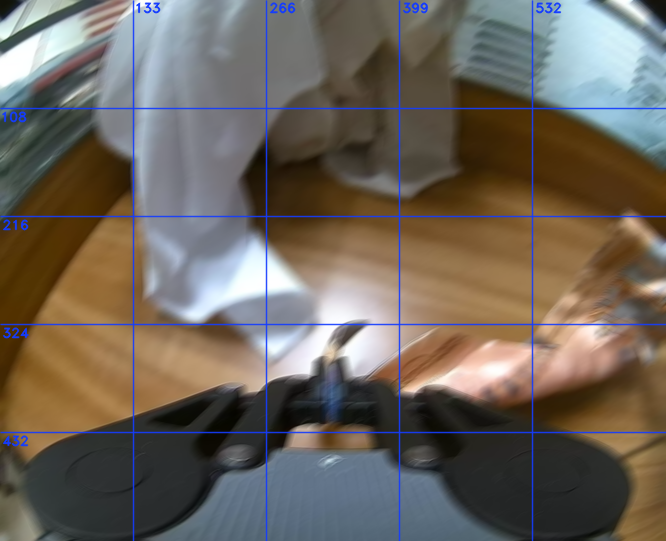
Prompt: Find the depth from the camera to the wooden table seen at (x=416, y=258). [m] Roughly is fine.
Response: 0.31 m

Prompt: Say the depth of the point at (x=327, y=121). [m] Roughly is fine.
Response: 0.33 m

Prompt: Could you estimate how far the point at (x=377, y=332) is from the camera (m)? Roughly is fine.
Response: 0.26 m

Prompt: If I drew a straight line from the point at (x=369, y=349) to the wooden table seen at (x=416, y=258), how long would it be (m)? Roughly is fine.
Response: 0.11 m

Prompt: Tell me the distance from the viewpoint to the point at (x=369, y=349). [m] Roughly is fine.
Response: 0.26 m

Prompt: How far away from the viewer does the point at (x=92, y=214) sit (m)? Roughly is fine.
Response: 0.34 m

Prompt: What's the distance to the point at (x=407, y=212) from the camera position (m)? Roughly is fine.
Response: 0.35 m

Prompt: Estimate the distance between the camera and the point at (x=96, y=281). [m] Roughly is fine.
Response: 0.30 m

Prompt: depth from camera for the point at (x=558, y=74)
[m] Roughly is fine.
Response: 0.29 m

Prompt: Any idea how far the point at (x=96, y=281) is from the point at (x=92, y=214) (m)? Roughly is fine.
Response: 0.12 m

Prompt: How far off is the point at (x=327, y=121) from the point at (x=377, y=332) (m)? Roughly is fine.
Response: 0.24 m

